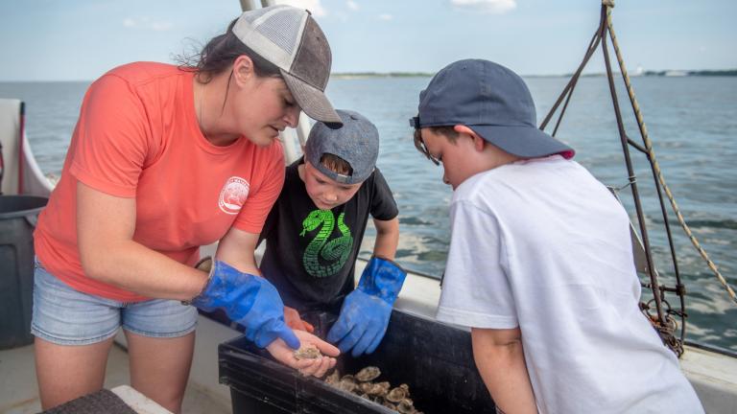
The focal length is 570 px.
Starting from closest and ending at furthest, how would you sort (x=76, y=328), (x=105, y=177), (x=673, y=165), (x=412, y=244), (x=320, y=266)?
(x=105, y=177), (x=76, y=328), (x=320, y=266), (x=412, y=244), (x=673, y=165)

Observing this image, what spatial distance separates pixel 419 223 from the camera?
7.22m

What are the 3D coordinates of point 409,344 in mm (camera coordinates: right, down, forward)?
(123, 417, 1738)

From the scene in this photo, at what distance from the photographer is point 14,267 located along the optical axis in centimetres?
255

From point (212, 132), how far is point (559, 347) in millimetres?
882

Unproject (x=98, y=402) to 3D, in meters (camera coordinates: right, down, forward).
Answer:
(-0.55, 0.40, 1.17)

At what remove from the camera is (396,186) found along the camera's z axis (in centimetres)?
921

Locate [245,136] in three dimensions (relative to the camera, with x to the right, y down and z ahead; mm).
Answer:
(-289, -165, 1347)

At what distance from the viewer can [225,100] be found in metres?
1.27

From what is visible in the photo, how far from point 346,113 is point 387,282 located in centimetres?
55

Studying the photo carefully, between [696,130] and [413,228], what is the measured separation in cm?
1062

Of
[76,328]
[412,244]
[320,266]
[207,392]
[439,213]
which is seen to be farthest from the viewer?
[439,213]

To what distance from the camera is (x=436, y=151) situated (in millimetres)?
1146

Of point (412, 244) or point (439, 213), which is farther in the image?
point (439, 213)

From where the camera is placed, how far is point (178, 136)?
4.19ft

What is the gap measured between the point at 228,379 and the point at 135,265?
0.48 meters

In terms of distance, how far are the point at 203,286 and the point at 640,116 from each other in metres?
1.22

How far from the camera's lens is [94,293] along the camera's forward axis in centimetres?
141

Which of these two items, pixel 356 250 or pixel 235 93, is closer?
pixel 235 93

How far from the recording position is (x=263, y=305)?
1.37 metres

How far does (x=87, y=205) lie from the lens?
1.14 m

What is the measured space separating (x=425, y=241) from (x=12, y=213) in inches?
179

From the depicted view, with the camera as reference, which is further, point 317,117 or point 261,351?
point 261,351
